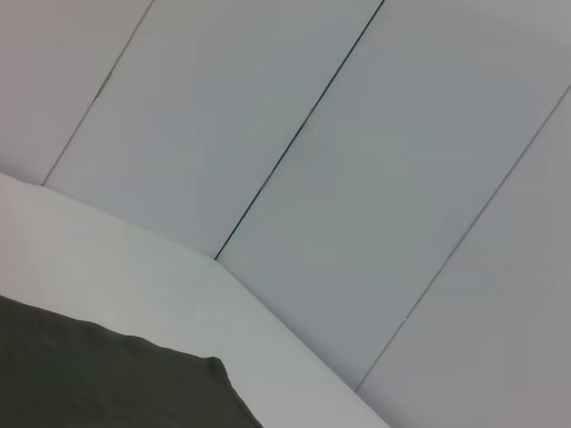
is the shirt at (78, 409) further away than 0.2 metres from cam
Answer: yes
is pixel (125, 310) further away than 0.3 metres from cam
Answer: yes
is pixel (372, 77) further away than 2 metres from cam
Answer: no
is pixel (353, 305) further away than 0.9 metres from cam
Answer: yes
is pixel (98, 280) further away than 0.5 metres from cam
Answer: yes
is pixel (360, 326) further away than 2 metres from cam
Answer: no
